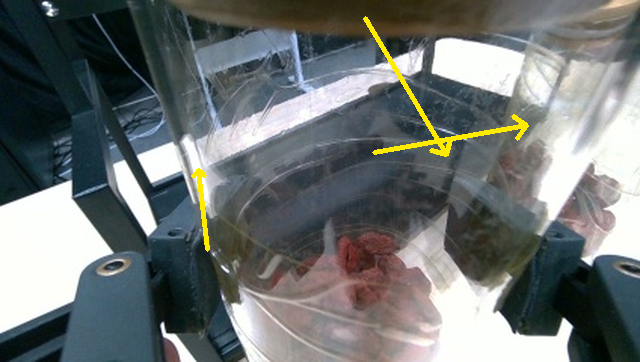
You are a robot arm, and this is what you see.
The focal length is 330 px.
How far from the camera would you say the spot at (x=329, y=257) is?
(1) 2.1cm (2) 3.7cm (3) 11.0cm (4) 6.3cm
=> 4
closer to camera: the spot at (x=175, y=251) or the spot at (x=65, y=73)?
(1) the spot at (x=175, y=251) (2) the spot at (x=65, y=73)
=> 1
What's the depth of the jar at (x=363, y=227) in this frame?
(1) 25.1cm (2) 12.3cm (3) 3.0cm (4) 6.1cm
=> 4
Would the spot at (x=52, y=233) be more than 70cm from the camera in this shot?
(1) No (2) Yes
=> 1
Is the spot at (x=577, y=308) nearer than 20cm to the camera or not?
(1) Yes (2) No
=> 1
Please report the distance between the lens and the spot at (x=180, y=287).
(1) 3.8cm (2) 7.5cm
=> 2
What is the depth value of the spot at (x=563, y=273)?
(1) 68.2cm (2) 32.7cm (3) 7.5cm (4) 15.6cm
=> 3
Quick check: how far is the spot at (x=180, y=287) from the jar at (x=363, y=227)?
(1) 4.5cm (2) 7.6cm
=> 1
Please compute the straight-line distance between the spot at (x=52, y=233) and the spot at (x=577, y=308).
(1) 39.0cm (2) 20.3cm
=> 1
